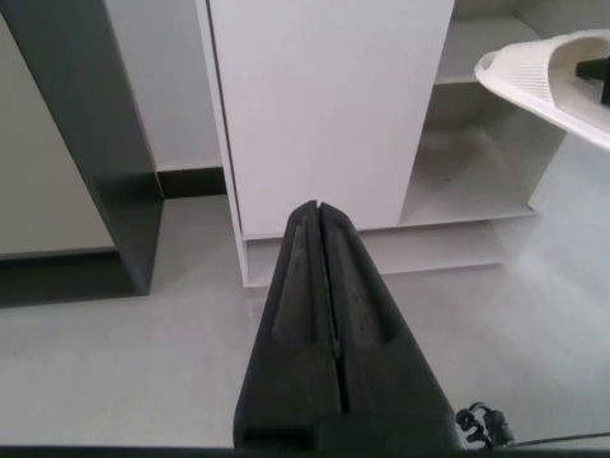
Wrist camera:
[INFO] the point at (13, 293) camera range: 60.1 centimeters
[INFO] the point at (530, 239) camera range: 66.0 centimeters
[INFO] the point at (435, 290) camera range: 67.1 centimeters
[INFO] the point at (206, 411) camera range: 53.0 centimeters
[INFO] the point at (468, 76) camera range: 47.9 centimeters
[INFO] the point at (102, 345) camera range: 58.4 centimeters
